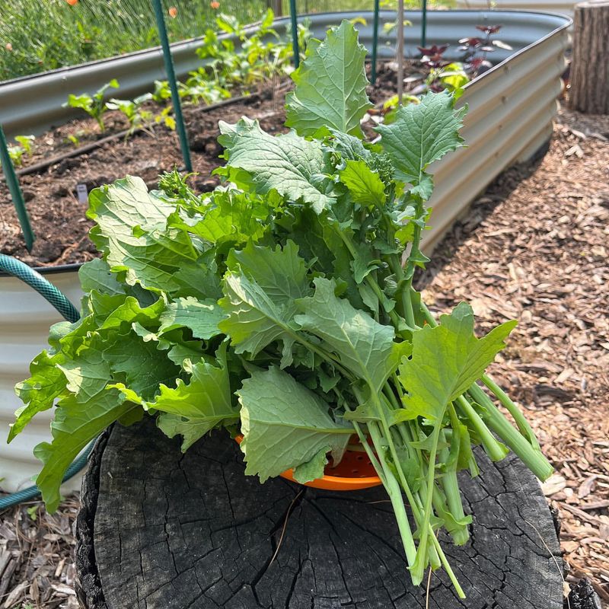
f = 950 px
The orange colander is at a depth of 83.0 cm.
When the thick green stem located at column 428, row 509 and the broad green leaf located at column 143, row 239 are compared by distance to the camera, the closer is the thick green stem.
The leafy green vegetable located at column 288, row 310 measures 38.3 cm across.
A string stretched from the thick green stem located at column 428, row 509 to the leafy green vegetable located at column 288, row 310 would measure 19.7 cm.
